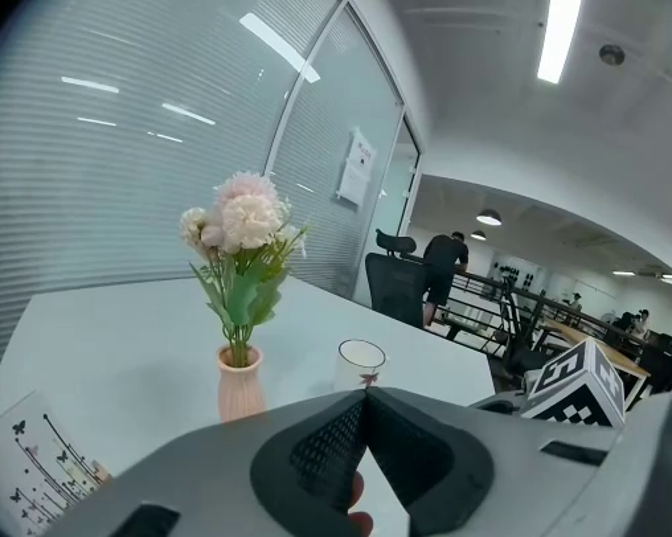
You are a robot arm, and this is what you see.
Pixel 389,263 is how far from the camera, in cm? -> Around 131.4 cm.
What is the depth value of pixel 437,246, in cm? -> Around 216.9 cm.
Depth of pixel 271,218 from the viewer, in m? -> Around 0.160 m.
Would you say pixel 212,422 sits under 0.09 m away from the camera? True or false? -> False.
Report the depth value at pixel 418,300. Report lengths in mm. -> Around 1300 mm.
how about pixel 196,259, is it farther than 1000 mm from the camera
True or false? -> False.
